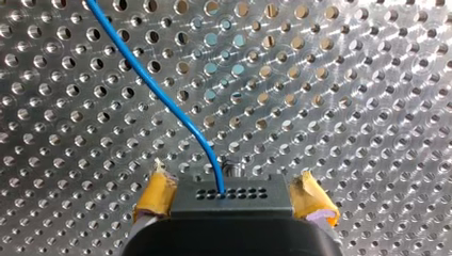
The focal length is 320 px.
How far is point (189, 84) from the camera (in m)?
0.235
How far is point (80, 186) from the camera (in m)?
0.269
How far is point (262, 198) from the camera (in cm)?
12.0
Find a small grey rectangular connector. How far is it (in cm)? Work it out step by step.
Location: (253, 197)
Opposite edges: (175, 196), (288, 195)
Apparent size = sqrt((288 - 175)**2 + (196 - 195)**2) = 113 px
True size ~ 4.3 cm
Depth = focal length * true size / apparent size = 320 * 4.3 / 113 = 12.2 cm
